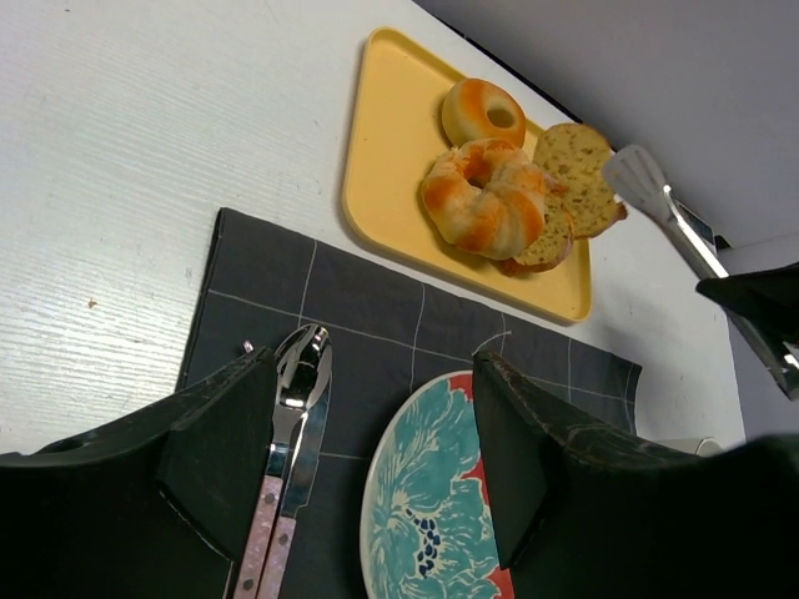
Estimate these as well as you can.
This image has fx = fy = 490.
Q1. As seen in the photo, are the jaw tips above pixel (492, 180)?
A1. no

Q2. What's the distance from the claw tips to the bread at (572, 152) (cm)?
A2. 40.1

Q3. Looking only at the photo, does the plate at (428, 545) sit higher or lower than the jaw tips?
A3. lower

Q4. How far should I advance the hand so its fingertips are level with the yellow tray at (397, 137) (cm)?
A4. 30.8

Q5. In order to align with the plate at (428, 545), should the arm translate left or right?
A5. right

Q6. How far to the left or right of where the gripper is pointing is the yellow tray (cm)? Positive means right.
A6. 1.0

